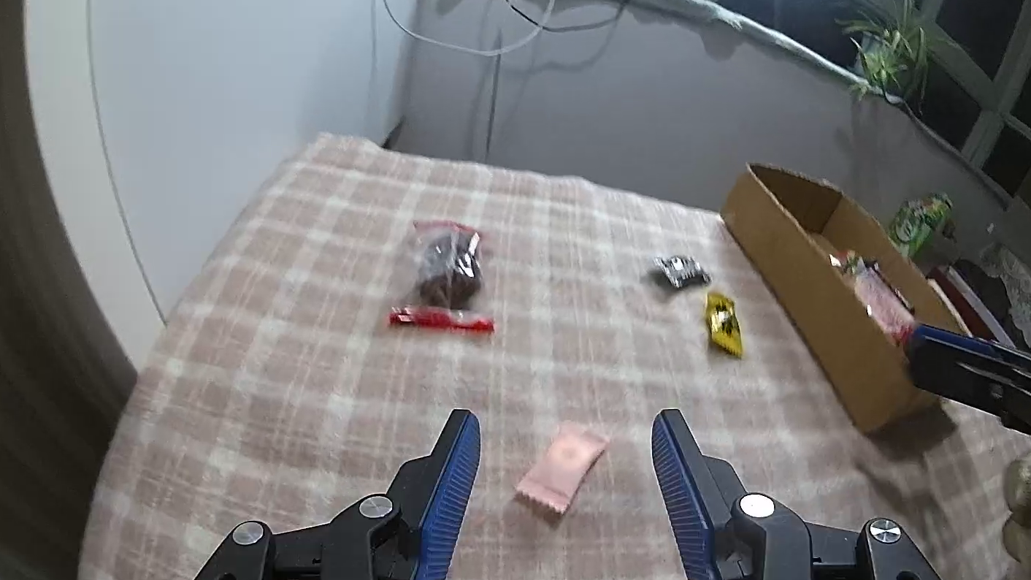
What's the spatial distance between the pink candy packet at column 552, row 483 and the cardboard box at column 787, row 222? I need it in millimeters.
260 mm
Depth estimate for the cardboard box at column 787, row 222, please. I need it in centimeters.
31.1 cm
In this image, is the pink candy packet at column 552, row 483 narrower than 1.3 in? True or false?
true
